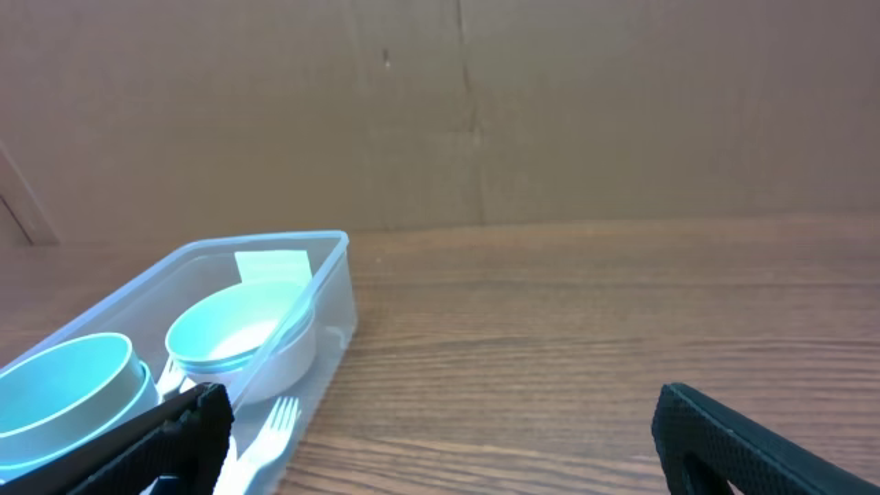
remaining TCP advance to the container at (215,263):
0.34 m
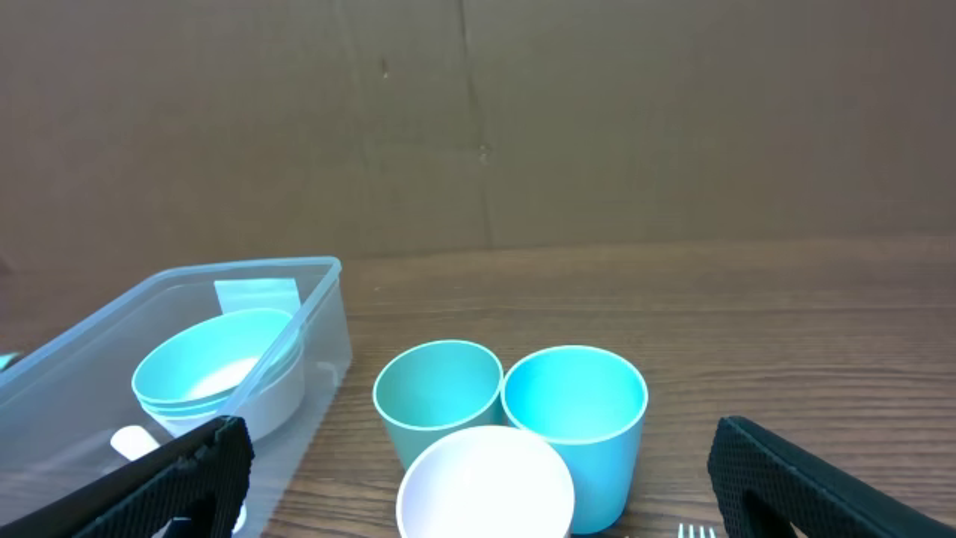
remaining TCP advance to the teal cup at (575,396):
0.16 m
